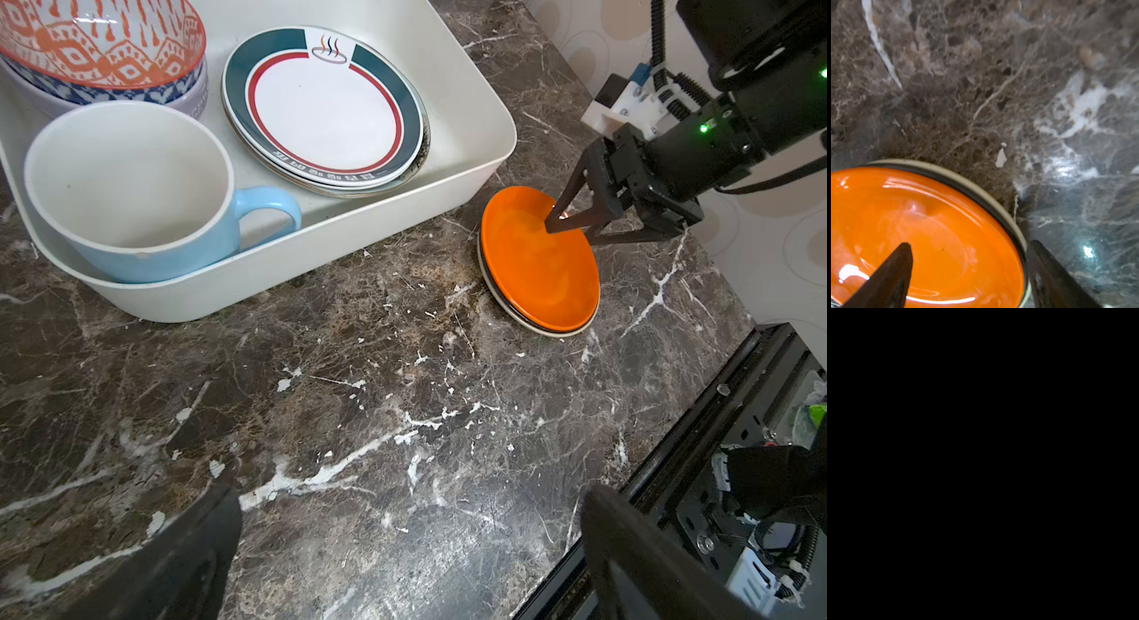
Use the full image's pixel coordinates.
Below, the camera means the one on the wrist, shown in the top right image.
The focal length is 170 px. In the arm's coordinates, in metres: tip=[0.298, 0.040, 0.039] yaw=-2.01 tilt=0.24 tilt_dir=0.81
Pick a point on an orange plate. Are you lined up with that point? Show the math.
Orange plate: at (884, 226)
Going straight down, the gripper lands at: (977, 213)
Gap right in the picture ~ -0.063 m
Gap up in the picture ~ -0.009 m
Picture right, in the arm's axes = (cos(yaw), sin(yaw)) = (cos(-2.01), sin(-2.01)) = (-0.425, -0.905)
Picture up, in the arm's axes = (-sin(yaw), cos(yaw)) = (0.905, -0.425)
Move = gap right * picture right + gap up * picture up = -0.063 * (-0.425, -0.905) + (-0.009) * (0.905, -0.425) = (0.019, 0.061) m
Goal = tip + move = (0.298, 0.040) + (0.019, 0.061) = (0.317, 0.101) m
Distance to move = sqrt(0.019**2 + 0.061**2) = 0.064 m
Lined up (within 0.02 m)? 0.064 >= 0.02, so no
